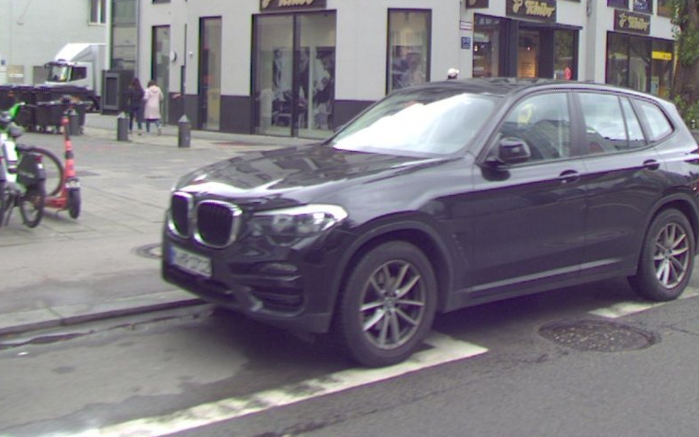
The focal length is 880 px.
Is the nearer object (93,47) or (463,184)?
(463,184)

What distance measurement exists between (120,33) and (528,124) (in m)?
34.5

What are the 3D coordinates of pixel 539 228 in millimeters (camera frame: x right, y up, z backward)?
(1263, -61, -5831)

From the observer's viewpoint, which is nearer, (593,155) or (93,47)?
(593,155)

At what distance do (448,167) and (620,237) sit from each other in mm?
1876

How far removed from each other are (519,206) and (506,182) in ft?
0.72

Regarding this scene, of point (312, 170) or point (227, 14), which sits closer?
point (312, 170)

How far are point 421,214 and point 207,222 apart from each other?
1.24m

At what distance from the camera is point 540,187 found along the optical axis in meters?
5.75

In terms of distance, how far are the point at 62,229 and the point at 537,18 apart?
62.8 feet

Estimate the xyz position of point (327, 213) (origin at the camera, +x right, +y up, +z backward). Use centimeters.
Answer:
(-12, 3, -489)

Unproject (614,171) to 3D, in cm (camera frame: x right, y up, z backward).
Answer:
(190, 32, -624)

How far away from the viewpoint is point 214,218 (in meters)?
5.15

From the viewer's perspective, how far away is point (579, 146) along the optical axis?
6236 millimetres

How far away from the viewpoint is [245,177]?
5.30 meters

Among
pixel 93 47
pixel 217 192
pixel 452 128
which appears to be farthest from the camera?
pixel 93 47

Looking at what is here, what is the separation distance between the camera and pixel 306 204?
490 cm

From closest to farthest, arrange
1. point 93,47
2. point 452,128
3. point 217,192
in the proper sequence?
point 217,192 < point 452,128 < point 93,47

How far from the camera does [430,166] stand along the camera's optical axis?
17.5 ft

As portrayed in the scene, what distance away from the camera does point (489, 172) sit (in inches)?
223

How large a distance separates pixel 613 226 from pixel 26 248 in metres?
4.95

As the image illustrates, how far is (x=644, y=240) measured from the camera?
6.63 m

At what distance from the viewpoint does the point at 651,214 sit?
254 inches
